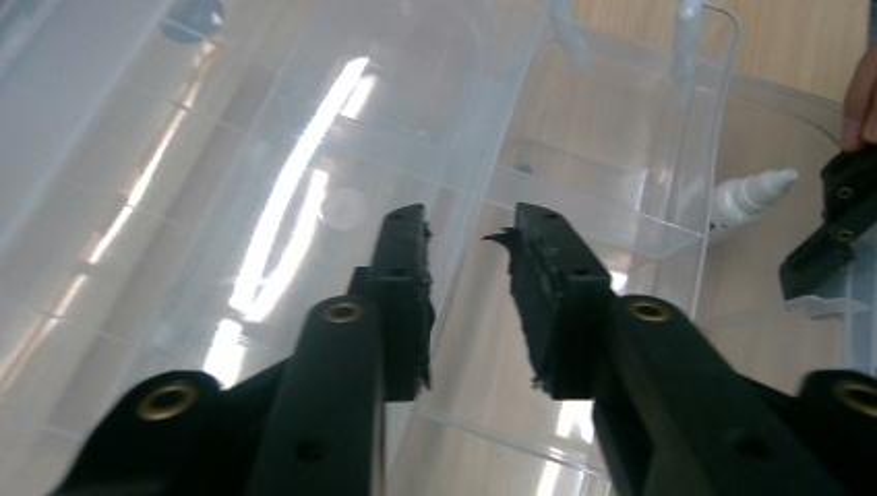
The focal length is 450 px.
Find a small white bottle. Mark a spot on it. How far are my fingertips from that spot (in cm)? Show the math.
Where the fingertips would meet: at (458, 228), depth: about 10.8 cm
Small white bottle: at (743, 195), depth: about 24.9 cm
Forward = object depth - fingertip depth = 24.9 - 10.8 = 14.1 cm
Right of the fingertips: about 16.6 cm
Down from the fingertips: about -2.5 cm
Total distance = sqrt(forward^2 + right^2 + down^2) = sqrt(14.1^2 + 16.6^2 + (-2.5)^2) = 21.9 cm
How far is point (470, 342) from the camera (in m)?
0.282
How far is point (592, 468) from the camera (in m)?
0.263
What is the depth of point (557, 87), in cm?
33.9
